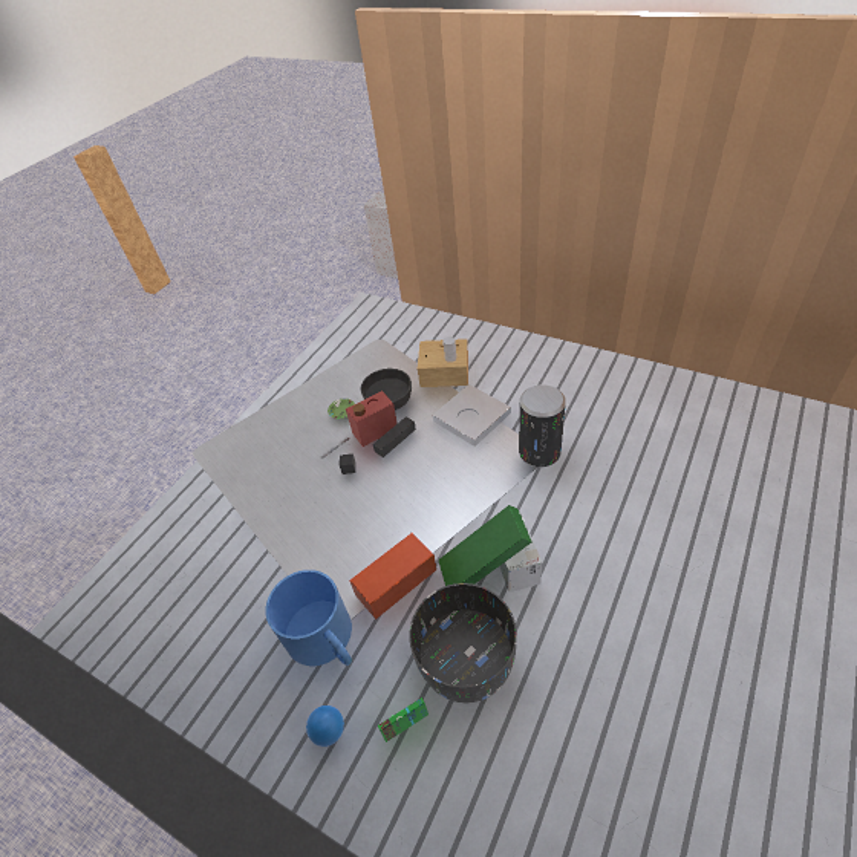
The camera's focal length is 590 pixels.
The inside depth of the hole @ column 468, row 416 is 0.4 cm.
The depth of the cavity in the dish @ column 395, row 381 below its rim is 1.9 cm.
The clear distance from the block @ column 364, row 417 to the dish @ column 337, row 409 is 3.4 cm.
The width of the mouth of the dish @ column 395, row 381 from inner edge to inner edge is 8.6 cm.
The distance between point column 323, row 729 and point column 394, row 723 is 8.0 cm.
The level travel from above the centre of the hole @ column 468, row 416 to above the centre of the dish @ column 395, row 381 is 16.3 cm.
